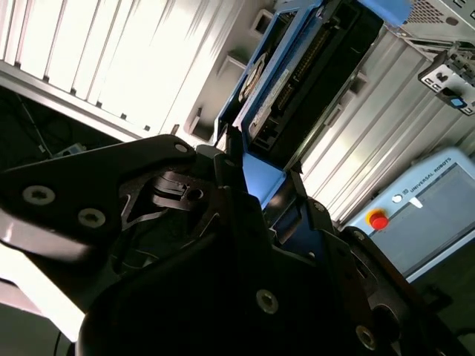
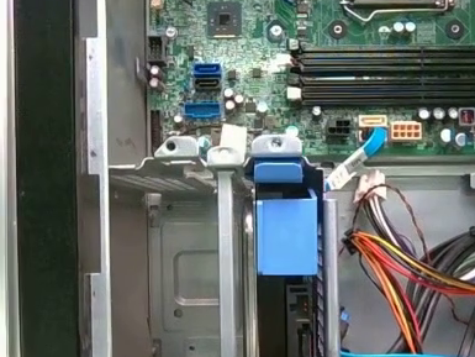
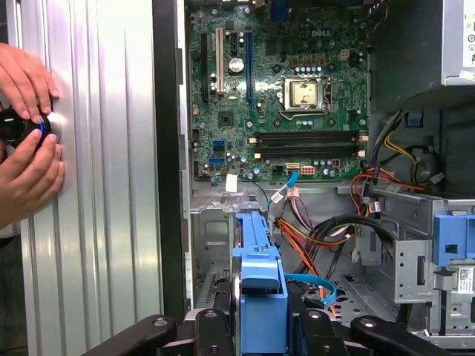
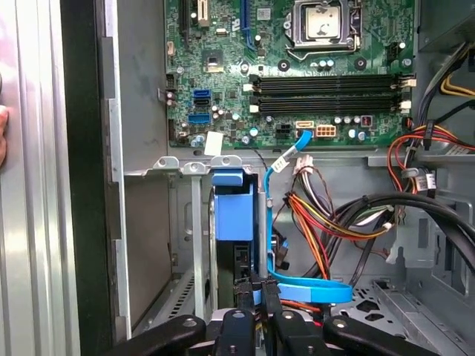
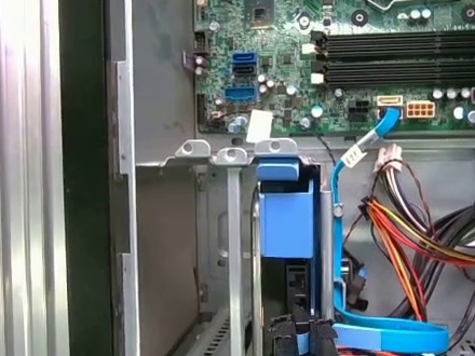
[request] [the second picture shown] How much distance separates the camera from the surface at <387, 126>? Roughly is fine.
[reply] 307mm.
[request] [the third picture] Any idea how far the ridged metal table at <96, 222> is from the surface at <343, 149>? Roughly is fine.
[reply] 379mm.
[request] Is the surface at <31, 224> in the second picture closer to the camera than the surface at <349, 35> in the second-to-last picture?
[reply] Yep.
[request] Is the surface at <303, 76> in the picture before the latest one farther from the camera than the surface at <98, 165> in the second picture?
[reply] Yep.
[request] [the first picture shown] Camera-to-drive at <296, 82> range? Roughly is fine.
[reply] 127mm.
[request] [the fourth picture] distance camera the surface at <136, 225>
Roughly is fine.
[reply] 234mm.
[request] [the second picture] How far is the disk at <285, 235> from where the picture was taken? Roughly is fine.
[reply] 169mm.
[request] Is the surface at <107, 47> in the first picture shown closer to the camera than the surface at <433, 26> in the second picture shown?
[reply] Nope.
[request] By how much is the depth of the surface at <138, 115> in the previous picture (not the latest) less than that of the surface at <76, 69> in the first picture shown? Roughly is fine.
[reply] 179mm.
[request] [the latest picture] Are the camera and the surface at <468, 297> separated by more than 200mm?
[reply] Yep.
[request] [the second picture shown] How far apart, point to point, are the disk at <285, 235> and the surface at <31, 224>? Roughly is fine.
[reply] 83mm.
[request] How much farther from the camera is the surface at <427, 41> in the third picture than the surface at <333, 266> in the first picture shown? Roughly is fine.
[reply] 197mm.
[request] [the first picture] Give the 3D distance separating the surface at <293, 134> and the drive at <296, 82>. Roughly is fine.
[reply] 22mm.
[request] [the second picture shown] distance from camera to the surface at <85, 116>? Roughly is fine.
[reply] 165mm.
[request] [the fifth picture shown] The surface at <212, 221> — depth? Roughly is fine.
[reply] 340mm.
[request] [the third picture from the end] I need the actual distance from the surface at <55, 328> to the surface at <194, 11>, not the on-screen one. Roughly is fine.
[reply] 521mm.
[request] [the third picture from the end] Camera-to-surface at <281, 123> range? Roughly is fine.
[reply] 411mm.
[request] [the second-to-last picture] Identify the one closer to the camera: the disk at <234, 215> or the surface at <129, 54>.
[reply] The disk at <234, 215>.
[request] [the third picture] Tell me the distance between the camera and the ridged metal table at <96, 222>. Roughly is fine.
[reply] 445mm.
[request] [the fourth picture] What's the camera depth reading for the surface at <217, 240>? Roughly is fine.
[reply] 170mm.
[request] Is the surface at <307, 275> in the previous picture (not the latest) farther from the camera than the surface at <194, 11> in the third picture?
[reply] Nope.
